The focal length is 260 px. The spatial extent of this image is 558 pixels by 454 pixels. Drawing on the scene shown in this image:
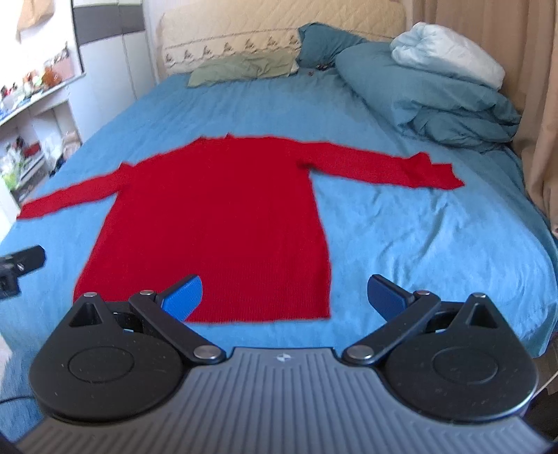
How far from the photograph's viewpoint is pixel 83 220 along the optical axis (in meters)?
0.56

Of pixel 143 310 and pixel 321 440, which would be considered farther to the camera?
pixel 143 310

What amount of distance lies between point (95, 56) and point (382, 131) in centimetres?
142.3

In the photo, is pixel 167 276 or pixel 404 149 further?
pixel 404 149

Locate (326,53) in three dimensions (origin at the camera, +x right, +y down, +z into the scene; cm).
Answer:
(26.3, -112.8, 141.3)

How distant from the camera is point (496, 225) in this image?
425 millimetres

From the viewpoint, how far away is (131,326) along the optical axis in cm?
7.9

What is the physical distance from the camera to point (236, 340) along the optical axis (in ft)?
1.06

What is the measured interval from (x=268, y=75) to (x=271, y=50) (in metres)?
0.39

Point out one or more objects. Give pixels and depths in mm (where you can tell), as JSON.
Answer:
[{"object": "beige curtain", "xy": [537, 122]}, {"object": "folded blue duvet", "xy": [429, 101], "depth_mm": 644}]

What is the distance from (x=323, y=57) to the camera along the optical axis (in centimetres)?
143.1

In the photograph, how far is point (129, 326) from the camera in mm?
79

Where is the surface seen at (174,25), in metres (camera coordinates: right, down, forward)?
(-0.822, -1.492, 1.370)

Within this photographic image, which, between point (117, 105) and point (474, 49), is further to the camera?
point (117, 105)

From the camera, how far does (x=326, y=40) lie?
1.38 meters

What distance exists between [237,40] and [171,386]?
1.97 metres

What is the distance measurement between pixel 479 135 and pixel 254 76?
1230mm

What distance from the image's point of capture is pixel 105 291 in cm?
38.1
